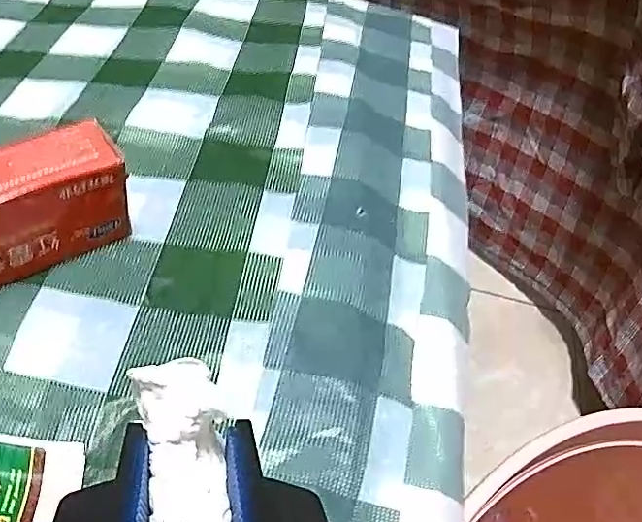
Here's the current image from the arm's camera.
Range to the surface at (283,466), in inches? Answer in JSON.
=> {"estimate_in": 5.7}
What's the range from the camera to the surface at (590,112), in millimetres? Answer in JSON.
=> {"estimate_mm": 504}
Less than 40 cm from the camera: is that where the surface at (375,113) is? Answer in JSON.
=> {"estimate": true}
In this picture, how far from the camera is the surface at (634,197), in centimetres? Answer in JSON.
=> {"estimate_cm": 46.1}
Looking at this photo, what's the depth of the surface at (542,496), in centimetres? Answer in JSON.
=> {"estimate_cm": 23.0}
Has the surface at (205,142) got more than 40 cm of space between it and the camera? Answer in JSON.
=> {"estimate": false}
